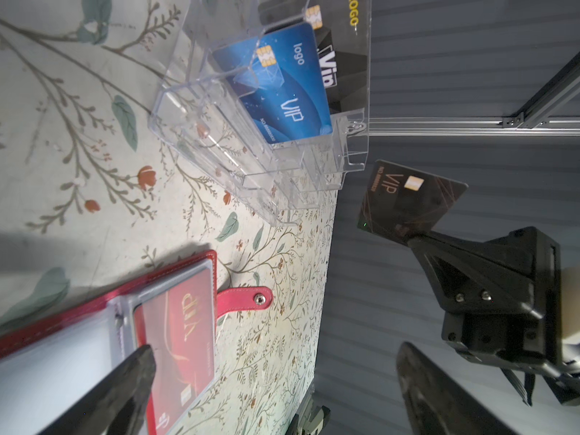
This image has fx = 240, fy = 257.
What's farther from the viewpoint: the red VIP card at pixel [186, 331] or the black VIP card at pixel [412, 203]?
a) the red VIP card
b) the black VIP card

b) the black VIP card

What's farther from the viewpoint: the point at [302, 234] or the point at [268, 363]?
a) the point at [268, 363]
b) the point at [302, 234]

b) the point at [302, 234]

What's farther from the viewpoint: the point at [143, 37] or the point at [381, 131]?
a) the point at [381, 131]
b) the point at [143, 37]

a) the point at [381, 131]

